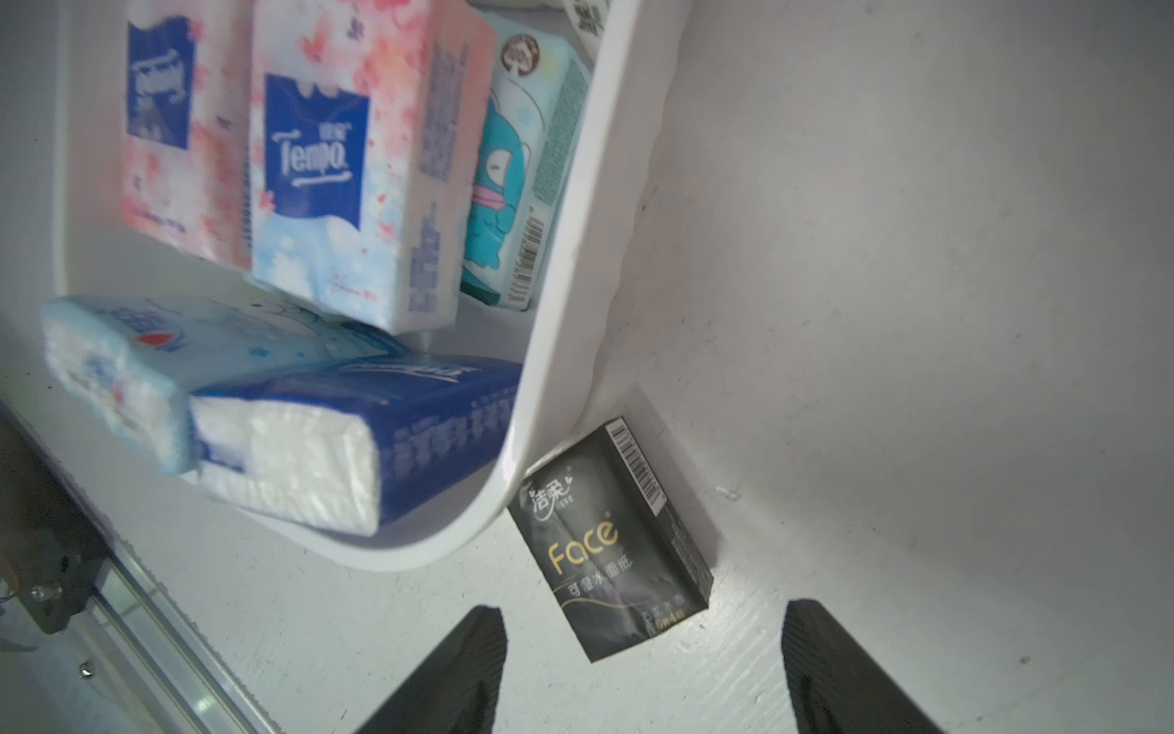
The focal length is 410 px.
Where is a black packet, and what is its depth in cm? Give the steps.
Location: (617, 556)
Endpoints: (545, 576), (672, 506)
Size in pixels = √((672 - 545)² + (576 - 506)²) = 145 px
Physical size ≈ 4.7 cm
Depth = focal length × physical size / size in pixels = 410 × 4.7 / 145 = 13.3 cm
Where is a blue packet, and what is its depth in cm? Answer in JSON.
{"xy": [332, 447], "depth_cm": 8.6}
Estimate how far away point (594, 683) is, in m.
0.157
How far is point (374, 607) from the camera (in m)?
0.185
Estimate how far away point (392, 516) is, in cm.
9.0
